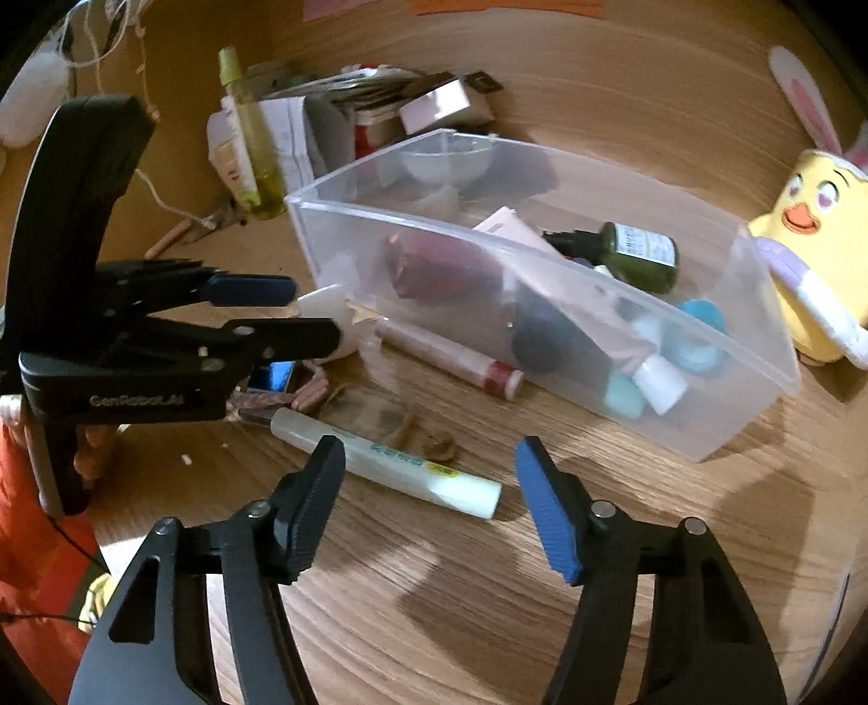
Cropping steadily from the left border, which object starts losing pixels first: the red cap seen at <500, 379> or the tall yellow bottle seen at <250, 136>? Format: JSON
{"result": "the tall yellow bottle"}
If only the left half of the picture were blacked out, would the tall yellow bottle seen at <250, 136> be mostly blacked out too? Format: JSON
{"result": "yes"}
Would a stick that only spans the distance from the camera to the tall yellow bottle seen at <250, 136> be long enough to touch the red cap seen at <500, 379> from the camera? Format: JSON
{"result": "yes"}
